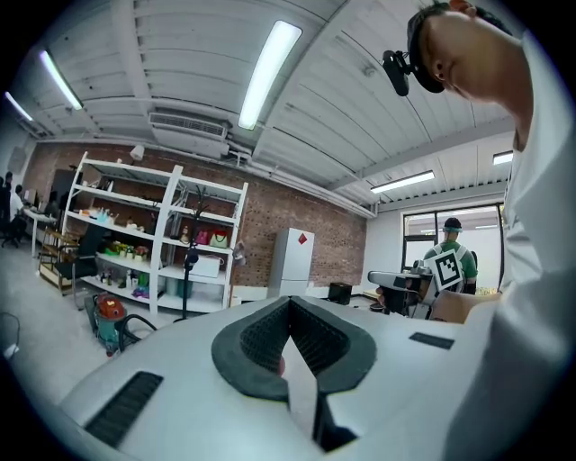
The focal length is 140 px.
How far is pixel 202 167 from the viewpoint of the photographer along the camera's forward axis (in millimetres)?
2210

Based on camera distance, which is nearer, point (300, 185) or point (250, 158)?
point (250, 158)

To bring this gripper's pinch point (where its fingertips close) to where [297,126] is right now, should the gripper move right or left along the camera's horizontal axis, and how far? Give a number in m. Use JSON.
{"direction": "right", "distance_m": 0.120}

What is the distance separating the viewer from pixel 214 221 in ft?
7.216

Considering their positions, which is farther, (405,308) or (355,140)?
(355,140)

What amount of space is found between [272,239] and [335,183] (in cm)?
202.1

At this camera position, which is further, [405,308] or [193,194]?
[193,194]

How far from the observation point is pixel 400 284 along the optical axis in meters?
0.219

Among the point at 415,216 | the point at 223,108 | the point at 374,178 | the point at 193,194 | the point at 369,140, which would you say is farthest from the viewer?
the point at 415,216

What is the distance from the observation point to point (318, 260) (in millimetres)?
3217

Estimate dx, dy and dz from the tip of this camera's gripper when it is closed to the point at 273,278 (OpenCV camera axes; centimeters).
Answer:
(-29.9, 87.6, 233.4)

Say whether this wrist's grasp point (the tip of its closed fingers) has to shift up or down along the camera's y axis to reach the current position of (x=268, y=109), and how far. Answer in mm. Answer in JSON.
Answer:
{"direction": "up", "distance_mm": 1669}

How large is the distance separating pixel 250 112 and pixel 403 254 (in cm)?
468.7

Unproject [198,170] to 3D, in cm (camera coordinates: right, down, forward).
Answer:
(-170.2, -110.2, 217.8)

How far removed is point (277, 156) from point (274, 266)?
2161 millimetres

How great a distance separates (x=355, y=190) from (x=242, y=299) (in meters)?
3.695

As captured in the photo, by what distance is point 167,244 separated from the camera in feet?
6.070

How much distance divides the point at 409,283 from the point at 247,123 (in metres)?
1.913

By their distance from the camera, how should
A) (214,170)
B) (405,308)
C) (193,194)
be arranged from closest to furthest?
1. (405,308)
2. (193,194)
3. (214,170)

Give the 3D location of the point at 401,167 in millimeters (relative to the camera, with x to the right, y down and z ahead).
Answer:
(1906, -1047, 1788)

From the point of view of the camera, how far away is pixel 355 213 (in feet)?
12.953

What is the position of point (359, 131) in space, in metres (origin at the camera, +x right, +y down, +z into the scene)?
(1.009, -1.400, 1.566)

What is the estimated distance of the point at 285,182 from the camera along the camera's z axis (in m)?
2.685

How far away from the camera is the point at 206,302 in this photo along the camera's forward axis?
1.742m

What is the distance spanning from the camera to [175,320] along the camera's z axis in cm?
126.5

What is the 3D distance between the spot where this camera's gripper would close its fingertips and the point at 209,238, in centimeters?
207.8

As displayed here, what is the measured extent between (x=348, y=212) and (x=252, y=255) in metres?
2.953
